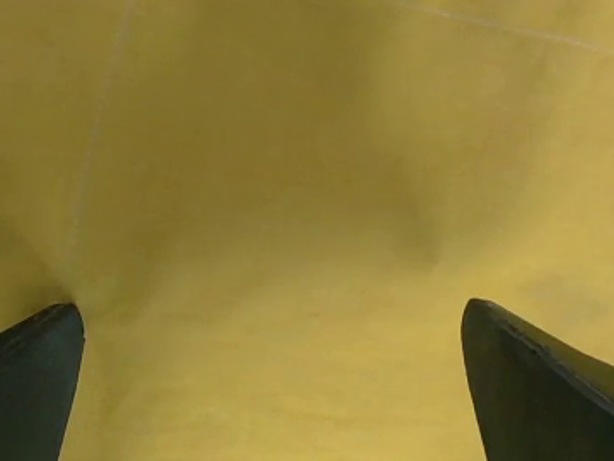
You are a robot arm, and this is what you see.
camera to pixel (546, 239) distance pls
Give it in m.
It's roughly 0.162 m from the lens.
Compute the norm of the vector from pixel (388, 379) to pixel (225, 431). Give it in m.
Close to 0.044 m.
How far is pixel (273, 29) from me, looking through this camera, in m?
0.120 m from the camera.
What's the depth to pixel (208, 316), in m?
0.151 m.
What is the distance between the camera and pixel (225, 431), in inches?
I'd say 6.7 in.
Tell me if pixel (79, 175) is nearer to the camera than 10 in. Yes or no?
yes
